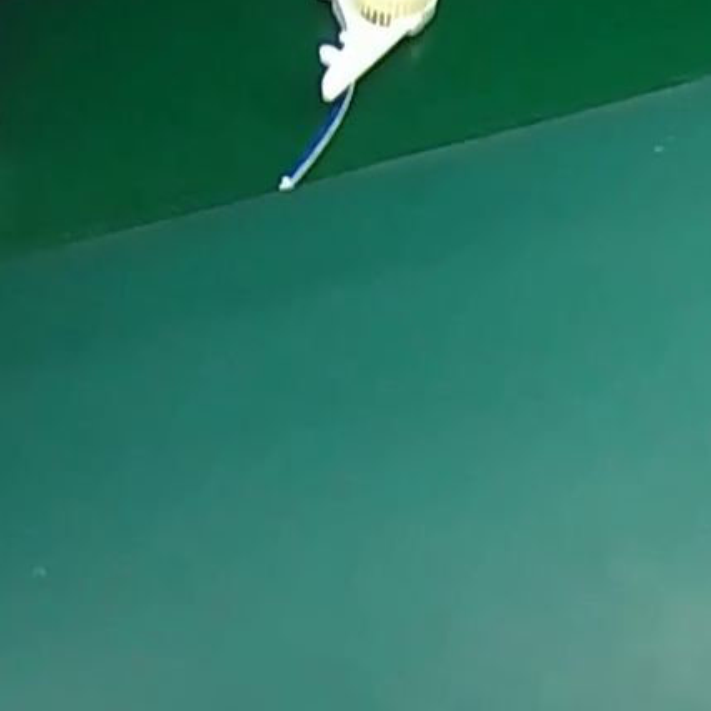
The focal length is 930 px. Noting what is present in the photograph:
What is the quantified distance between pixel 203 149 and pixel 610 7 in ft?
0.815

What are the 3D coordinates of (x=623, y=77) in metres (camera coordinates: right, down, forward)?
(0.153, -0.159, 0.524)

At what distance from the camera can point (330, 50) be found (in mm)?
360

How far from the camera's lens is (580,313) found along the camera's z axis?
15.15 inches

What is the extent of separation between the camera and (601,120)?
358 millimetres

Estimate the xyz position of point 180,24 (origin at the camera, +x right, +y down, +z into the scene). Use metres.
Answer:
(-0.099, -0.188, 0.513)

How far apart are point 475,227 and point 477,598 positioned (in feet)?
0.557

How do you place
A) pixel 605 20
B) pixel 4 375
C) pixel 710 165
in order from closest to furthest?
pixel 710 165 < pixel 4 375 < pixel 605 20

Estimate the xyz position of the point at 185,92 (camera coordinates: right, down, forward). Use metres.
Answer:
(-0.097, -0.150, 0.519)

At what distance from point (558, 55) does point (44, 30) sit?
278 mm

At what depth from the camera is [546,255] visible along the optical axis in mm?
378

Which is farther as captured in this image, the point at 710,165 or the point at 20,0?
the point at 20,0

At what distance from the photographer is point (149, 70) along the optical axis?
498mm

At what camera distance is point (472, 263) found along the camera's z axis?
37.9 centimetres

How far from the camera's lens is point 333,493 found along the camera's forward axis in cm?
43.9

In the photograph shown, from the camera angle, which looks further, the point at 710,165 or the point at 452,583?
the point at 452,583

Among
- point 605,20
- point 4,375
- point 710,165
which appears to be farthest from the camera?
point 605,20

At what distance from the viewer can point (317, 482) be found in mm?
437

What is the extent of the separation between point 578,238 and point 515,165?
0.040 metres

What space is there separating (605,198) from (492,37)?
185 millimetres

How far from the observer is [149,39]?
0.497 metres

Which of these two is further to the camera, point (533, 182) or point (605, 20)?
point (605, 20)

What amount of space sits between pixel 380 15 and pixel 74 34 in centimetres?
16.9
